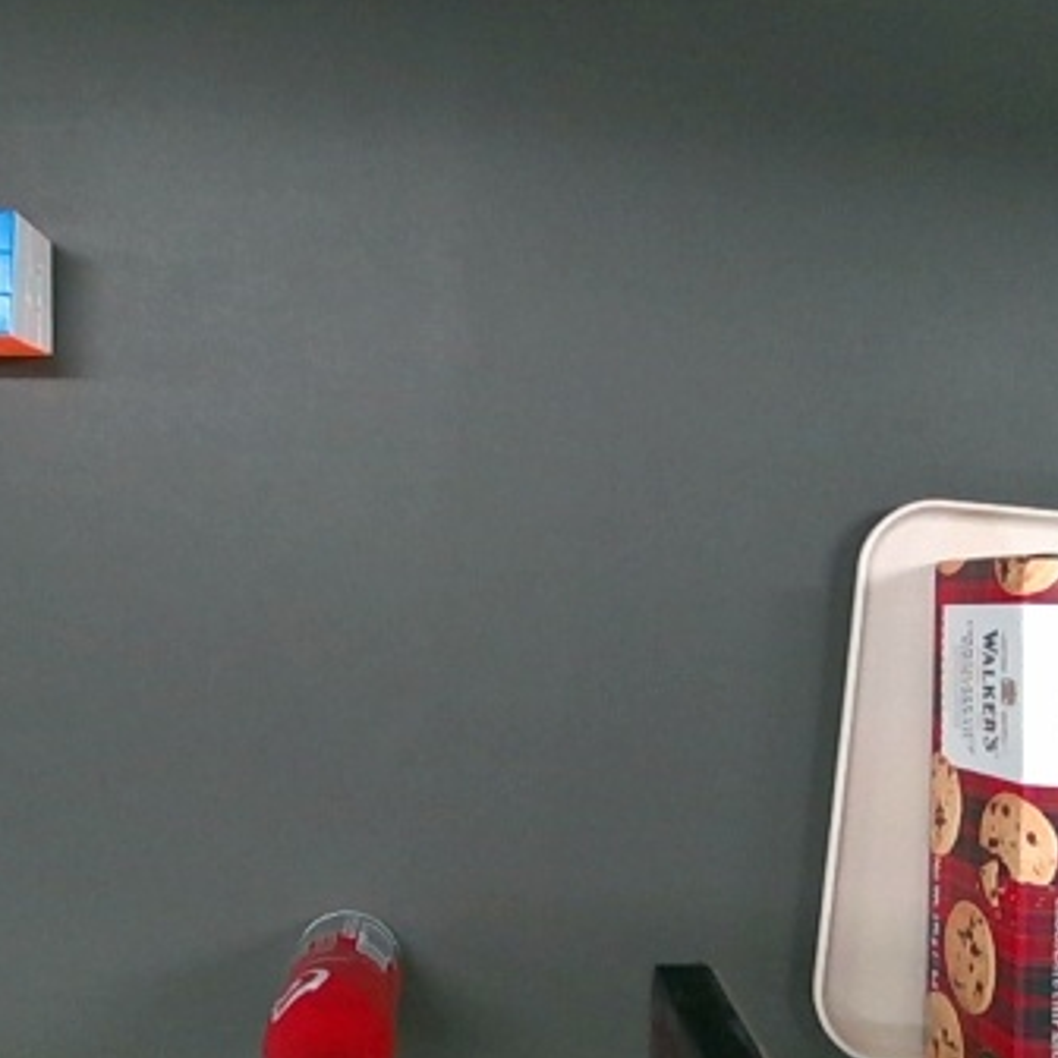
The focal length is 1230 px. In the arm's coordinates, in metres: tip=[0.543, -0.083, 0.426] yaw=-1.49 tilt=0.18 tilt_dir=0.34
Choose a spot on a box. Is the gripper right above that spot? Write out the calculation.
Box: at (1021, 773)
Spot straight below the gripper: (389, 697)
Offset right in the picture: about 0.260 m
Offset up in the picture: about -0.027 m
Picture right, in the arm's axes = (cos(yaw), sin(yaw)) = (cos(-1.49), sin(-1.49)) = (0.081, -0.997)
Picture up, in the arm's axes = (-sin(yaw), cos(yaw)) = (0.997, 0.081)
Move = offset right * picture right + offset up * picture up = 0.260 * (0.081, -0.997) + (-0.027) * (0.997, 0.081) = (-0.006, -0.261) m
Target = tip + move = (0.543, -0.083) + (-0.006, -0.261) = (0.537, -0.344) m
Distance to move = sqrt((-0.006)^2 + (-0.261)^2) = 0.261 m
Lined up (within 0.02 m)? 0.261 >= 0.02, so no
